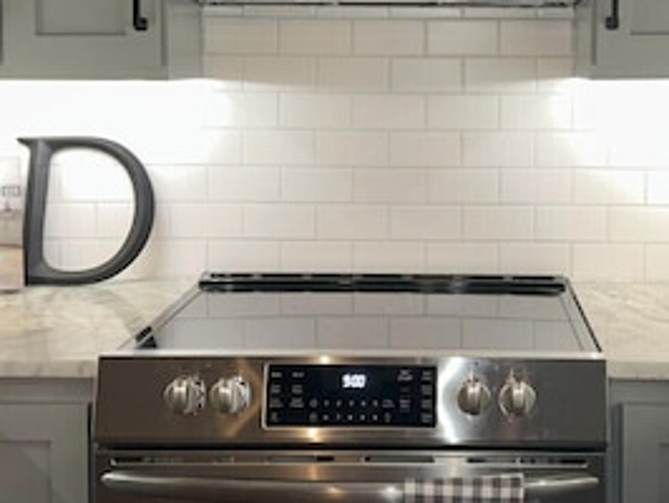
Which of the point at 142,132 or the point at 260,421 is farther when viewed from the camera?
the point at 142,132

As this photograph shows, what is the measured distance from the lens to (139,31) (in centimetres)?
207

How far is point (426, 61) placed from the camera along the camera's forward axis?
2.31m

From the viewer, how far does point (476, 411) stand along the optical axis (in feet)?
5.69

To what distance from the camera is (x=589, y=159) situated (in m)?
2.30

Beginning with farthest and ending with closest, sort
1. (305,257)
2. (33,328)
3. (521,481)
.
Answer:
(305,257) → (33,328) → (521,481)

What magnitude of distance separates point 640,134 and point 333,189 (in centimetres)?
71

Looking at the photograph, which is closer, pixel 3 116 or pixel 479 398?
pixel 479 398

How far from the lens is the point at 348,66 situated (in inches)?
92.0

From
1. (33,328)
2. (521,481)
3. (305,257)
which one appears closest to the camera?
(521,481)

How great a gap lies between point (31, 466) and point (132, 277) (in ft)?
2.08

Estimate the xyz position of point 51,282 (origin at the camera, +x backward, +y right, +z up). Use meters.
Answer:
(-2.40, -0.62, -0.06)

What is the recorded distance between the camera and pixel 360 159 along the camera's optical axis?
7.78ft

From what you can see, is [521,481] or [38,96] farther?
[38,96]

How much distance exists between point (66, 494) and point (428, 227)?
95 cm

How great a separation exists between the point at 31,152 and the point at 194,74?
405 millimetres

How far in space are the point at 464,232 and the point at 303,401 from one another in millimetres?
745

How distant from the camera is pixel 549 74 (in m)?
2.27

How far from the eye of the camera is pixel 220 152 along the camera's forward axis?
240cm

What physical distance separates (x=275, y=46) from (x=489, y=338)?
88cm

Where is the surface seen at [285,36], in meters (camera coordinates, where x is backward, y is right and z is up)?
(-2.34, -0.11, 0.49)

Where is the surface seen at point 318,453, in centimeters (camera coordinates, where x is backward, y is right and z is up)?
(-178, -2, -33)

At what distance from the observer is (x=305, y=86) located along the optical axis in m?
2.35
